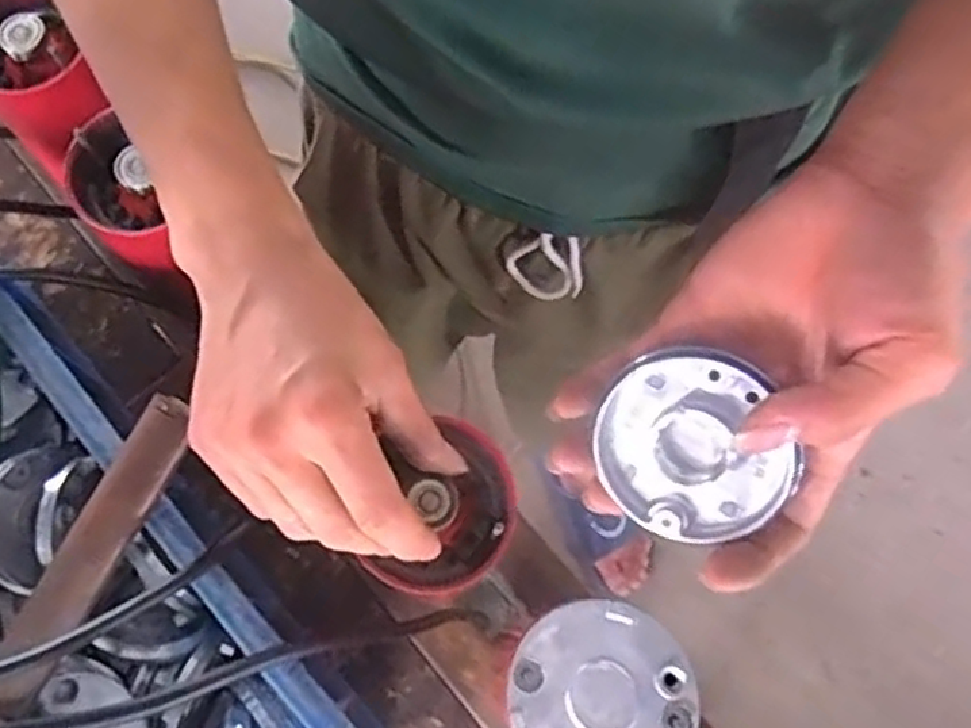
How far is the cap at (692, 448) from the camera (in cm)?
33.0
